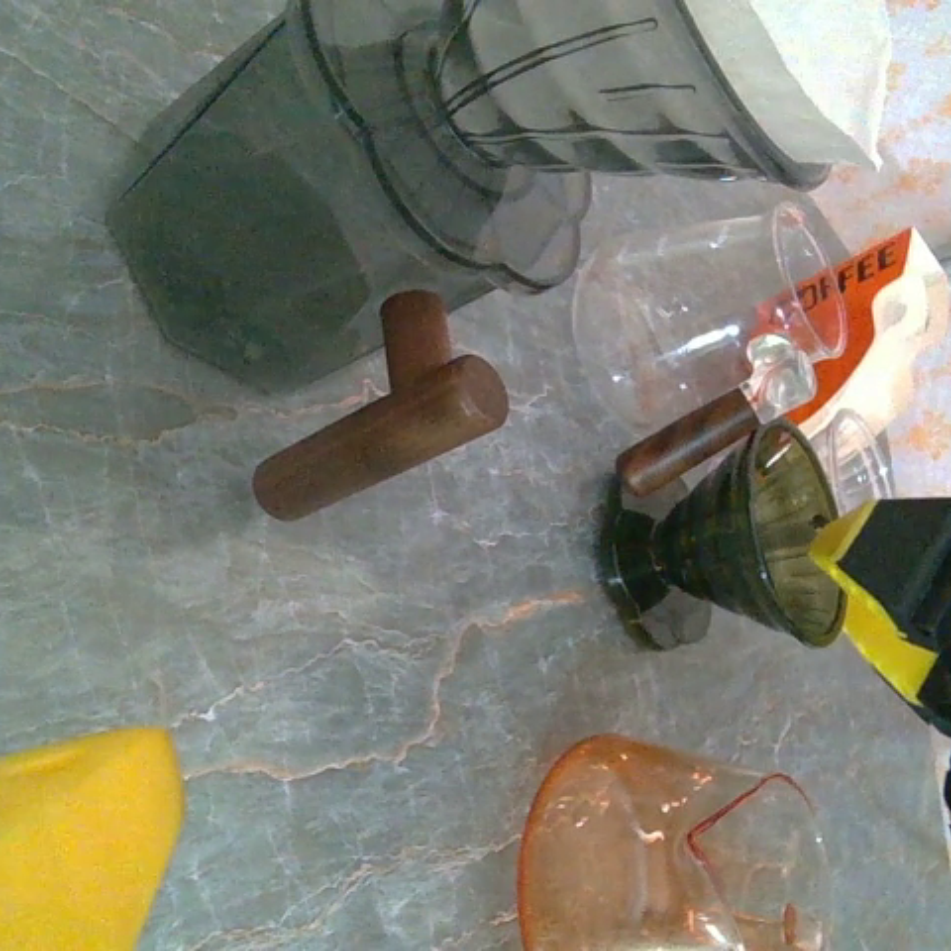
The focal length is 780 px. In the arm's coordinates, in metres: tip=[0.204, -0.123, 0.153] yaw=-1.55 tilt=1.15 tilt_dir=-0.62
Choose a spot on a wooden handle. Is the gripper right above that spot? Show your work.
Wooden handle: at (712, 426)
Spot straight below the gripper: (63, 774)
Gap right in the picture ≈ 0.198 m
Gap up in the picture ≈ 0.137 m
Picture right, in the arm's axes = (cos(yaw), sin(yaw)) = (cos(-1.55), sin(-1.55)) = (0.021, -1.000)
Picture up, in the arm's axes = (-sin(yaw), cos(yaw)) = (1.000, 0.021)
Move = gap right × picture right + gap up × picture up = 0.198 × (0.021, -1.000) + 0.137 × (1.000, 0.021) = (0.141, -0.195) m
Target = tip + move = (0.204, -0.123) + (0.141, -0.195) = (0.345, -0.318) m
Distance to move = √(0.141² + (-0.195)²) = 0.241 m
Lined up (within 0.02 m)? 0.241 ≥ 0.02, so no
